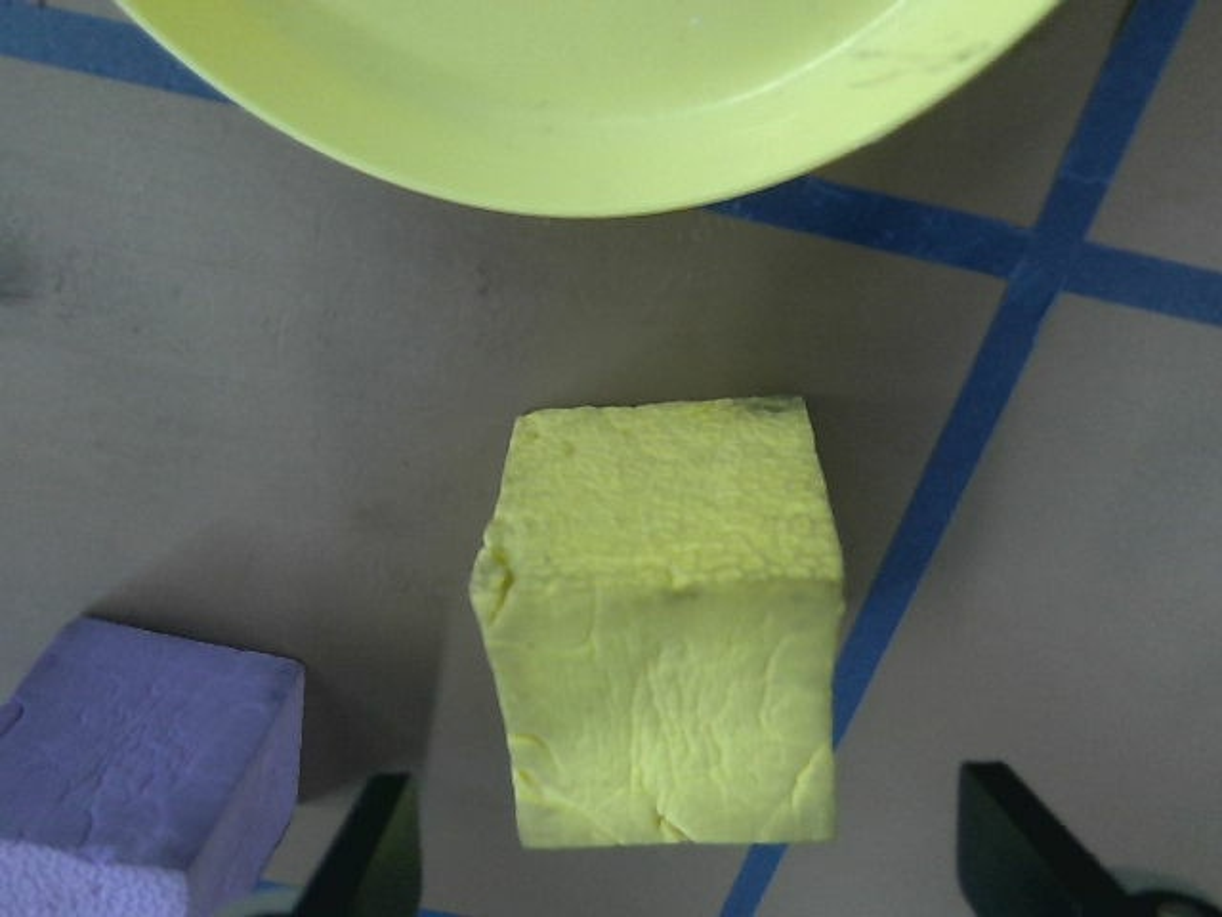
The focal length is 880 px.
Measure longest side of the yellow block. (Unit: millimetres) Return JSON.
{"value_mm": 83}
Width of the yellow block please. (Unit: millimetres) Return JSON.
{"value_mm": 56}
